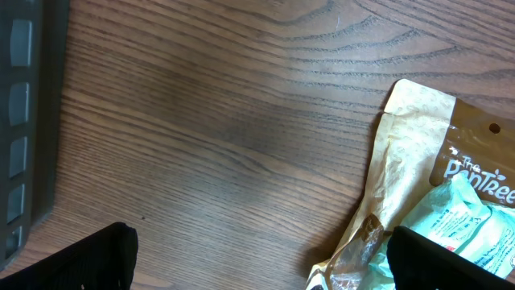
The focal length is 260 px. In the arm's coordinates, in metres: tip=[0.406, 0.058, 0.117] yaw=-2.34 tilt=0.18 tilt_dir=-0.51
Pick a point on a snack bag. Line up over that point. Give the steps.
Snack bag: pixel (440, 140)
Spot straight below the gripper: (264, 145)
Offset right in the picture: about 0.129 m
Offset up in the picture: about 0.012 m
Picture right, in the arm's axes = (cos(yaw), sin(yaw)) = (cos(-2.34), sin(-2.34)) = (-0.696, -0.718)
Picture up, in the arm's axes = (-sin(yaw), cos(yaw)) = (0.718, -0.696)
Move = offset right * picture right + offset up * picture up = 0.129 * (-0.696, -0.718) + 0.012 * (0.718, -0.696) = (-0.081, -0.101) m
Goal = tip + move = (0.406, 0.058) + (-0.081, -0.101) = (0.325, -0.043) m
Length of the move = sqrt((-0.081)^2 + (-0.101)^2) = 0.129 m
Lined up already (within 0.02 m)? 0.129 >= 0.02, so no
